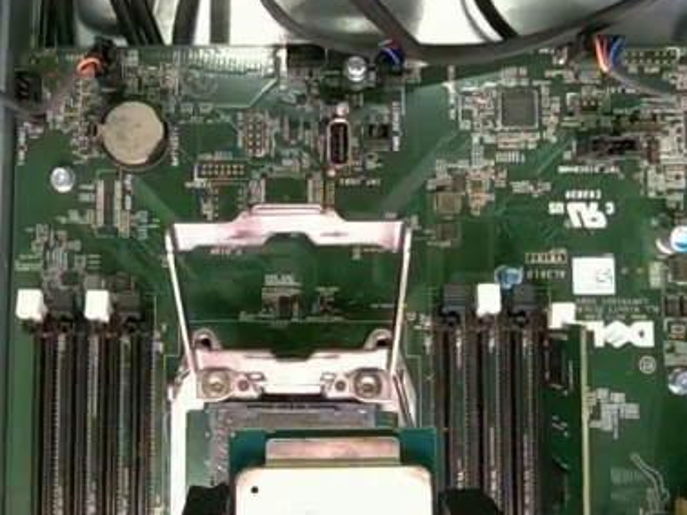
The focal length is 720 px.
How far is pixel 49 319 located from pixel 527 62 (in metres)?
0.171

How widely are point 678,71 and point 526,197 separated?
0.212 ft

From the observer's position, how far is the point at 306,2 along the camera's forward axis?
9.70 inches

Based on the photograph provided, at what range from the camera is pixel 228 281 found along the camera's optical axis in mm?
227

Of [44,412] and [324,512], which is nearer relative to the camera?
[324,512]

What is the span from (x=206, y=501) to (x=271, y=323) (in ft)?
0.285

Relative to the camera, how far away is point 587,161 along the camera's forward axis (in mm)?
234

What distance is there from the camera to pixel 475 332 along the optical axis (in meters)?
0.225

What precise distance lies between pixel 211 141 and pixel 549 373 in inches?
4.97

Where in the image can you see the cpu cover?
(289,224)

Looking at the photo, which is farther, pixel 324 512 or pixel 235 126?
pixel 235 126

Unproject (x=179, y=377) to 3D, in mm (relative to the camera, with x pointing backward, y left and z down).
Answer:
(-222, 51, 37)

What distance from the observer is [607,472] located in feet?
0.753

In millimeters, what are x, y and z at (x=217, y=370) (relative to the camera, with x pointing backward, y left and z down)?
(-220, 39, 35)

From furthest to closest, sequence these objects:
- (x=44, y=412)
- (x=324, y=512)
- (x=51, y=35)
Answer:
1. (x=51, y=35)
2. (x=44, y=412)
3. (x=324, y=512)

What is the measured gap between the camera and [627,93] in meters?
0.235

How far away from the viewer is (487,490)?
8.85 inches

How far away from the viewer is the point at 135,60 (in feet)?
0.752
